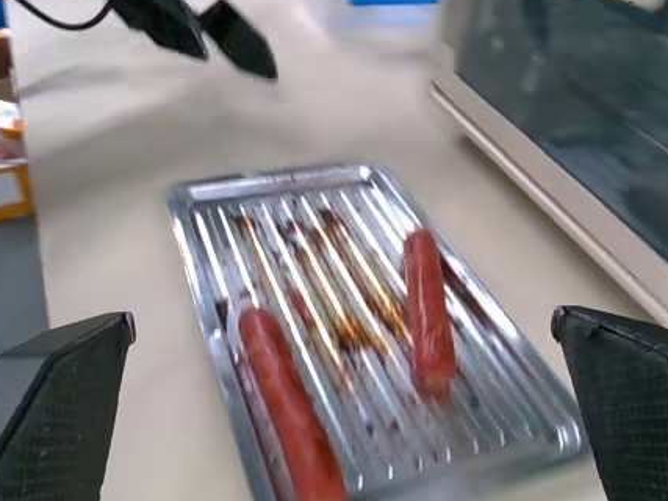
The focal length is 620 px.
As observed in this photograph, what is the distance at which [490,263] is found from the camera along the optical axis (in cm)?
34.7

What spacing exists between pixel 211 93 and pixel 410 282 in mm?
283

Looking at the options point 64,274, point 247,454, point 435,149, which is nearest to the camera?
point 247,454

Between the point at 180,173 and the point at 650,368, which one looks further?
the point at 180,173

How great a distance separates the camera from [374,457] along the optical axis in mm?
239

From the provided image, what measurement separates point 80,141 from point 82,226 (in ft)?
0.346

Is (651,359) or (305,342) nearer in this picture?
(651,359)

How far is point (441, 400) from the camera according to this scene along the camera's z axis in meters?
0.265

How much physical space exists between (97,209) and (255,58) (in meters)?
0.158

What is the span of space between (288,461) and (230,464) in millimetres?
22

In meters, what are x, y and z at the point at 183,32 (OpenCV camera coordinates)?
(-0.099, -0.143, 0.409)

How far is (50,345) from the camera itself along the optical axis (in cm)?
8.0

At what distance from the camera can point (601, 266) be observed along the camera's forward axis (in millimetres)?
350

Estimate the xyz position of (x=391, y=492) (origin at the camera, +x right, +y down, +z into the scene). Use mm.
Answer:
(22, 91, 228)

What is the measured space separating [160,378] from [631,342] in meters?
0.223

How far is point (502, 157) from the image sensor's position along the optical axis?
396 mm

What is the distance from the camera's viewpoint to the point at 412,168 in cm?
43.2

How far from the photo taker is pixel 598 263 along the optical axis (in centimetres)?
35.3

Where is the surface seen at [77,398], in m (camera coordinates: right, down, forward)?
(-0.033, 0.019, 0.078)

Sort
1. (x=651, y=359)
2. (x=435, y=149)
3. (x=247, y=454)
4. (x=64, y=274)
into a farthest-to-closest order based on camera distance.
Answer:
(x=435, y=149) → (x=64, y=274) → (x=247, y=454) → (x=651, y=359)

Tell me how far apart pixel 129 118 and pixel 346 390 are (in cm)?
30.5

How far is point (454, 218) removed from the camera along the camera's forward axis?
1.259ft
